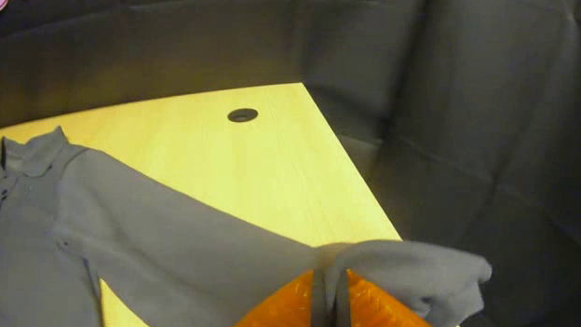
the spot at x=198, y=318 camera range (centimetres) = 16.8
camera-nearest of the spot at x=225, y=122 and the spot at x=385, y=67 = spot at x=225, y=122
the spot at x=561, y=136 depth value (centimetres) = 32.9
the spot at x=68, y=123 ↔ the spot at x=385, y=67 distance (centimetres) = 73.0
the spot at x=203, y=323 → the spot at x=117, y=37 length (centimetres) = 56.2
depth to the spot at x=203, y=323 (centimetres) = 16.5
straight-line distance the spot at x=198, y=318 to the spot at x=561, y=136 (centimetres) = 54.0
